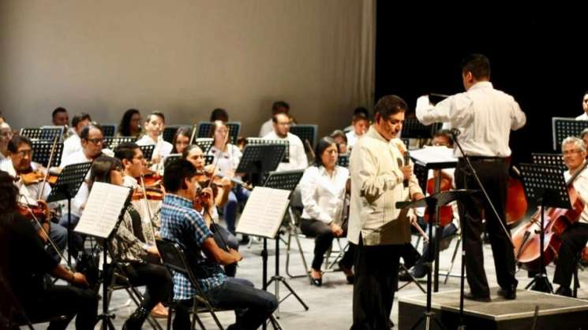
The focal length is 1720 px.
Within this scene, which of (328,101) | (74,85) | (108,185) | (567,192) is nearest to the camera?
(108,185)

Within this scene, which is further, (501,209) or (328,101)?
(328,101)

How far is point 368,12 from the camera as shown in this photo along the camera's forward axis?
82.6ft

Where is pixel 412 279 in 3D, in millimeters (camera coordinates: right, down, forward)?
(848, 819, 12281)

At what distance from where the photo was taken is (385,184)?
9.01 m

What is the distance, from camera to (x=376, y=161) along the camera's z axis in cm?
919

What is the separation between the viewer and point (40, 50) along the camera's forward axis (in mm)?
20482

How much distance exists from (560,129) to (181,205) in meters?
6.50

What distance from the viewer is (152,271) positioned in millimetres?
10084

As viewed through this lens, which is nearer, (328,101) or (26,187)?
(26,187)

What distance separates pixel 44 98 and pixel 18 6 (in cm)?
123

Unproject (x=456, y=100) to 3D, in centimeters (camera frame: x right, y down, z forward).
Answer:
(94, -37, 991)

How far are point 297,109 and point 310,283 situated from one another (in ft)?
37.2

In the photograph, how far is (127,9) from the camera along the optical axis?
71.0ft

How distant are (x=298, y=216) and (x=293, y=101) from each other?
26.2ft

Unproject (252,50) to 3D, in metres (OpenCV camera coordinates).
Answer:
(-0.57, -1.60, 23.75)

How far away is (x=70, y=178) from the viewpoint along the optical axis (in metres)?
11.9

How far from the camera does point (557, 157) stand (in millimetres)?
12887

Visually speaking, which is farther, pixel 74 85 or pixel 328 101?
pixel 328 101

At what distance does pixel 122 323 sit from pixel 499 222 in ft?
8.86

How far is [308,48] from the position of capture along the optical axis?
2462cm

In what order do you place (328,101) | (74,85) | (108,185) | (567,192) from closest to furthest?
(108,185) → (567,192) → (74,85) → (328,101)

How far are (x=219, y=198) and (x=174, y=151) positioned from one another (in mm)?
3533
